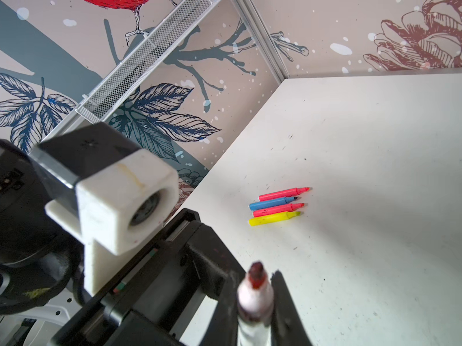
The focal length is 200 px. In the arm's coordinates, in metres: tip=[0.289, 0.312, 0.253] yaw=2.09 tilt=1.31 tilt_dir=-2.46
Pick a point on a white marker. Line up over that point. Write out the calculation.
White marker: at (254, 292)
Where the gripper would land: (358, 339)
Offset right in the image: about 0.015 m, ignoring height (the point only appears left of the landing spot because of the viewpoint)
Offset up in the image: about -0.012 m, ignoring height (the point only appears above the landing spot because of the viewpoint)
Image right, in the arm's axes = (cos(yaw), sin(yaw)) = (cos(2.09), sin(2.09)) = (-0.496, 0.868)
Image up, in the arm's axes = (-sin(yaw), cos(yaw)) = (-0.868, -0.496)
Move = offset right * image right + offset up * image up = 0.015 * (-0.496, 0.868) + (-0.012) * (-0.868, -0.496) = (0.003, 0.019) m
New position = tip + move = (0.289, 0.312) + (0.003, 0.019) = (0.292, 0.331) m
Length of the move = sqrt(0.003^2 + 0.019^2) = 0.019 m
Lined up before moving (within 0.02 m)? 0.019 < 0.02, so yes
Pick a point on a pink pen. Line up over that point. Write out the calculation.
Pink pen: at (295, 191)
Where the gripper would land: (358, 339)
Offset right in the image: about -0.038 m
Offset up in the image: about 0.227 m
Image right, in the arm's axes = (cos(yaw), sin(yaw)) = (cos(2.09), sin(2.09)) = (-0.496, 0.868)
Image up, in the arm's axes = (-sin(yaw), cos(yaw)) = (-0.868, -0.496)
Move = offset right * image right + offset up * image up = -0.038 * (-0.496, 0.868) + 0.227 * (-0.868, -0.496) = (-0.178, -0.146) m
New position = tip + move = (0.289, 0.312) + (-0.178, -0.146) = (0.111, 0.166) m
Length of the move = sqrt((-0.178)^2 + (-0.146)^2) = 0.230 m
Lined up before moving (within 0.02 m)? 0.230 >= 0.02, so no
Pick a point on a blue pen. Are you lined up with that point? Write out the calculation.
Blue pen: at (276, 202)
Where the gripper would land: (358, 339)
Offset right in the image: about -0.084 m
Offset up in the image: about 0.220 m
Image right, in the arm's axes = (cos(yaw), sin(yaw)) = (cos(2.09), sin(2.09)) = (-0.496, 0.868)
Image up, in the arm's axes = (-sin(yaw), cos(yaw)) = (-0.868, -0.496)
Move = offset right * image right + offset up * image up = -0.084 * (-0.496, 0.868) + 0.220 * (-0.868, -0.496) = (-0.149, -0.182) m
New position = tip + move = (0.289, 0.312) + (-0.149, -0.182) = (0.140, 0.130) m
Length of the move = sqrt((-0.149)^2 + (-0.182)^2) = 0.235 m
Lined up (within 0.02 m)? 0.235 >= 0.02, so no
